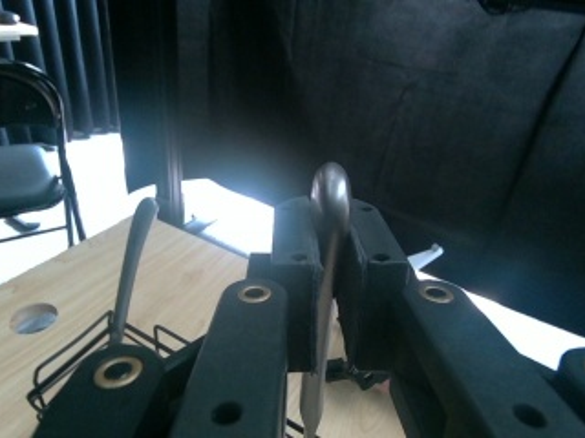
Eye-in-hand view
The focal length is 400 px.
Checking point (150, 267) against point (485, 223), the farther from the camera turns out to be point (485, 223).
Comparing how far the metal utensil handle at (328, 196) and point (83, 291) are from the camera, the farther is point (83, 291).
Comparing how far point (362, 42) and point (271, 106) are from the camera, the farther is point (271, 106).
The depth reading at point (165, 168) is 158 cm.
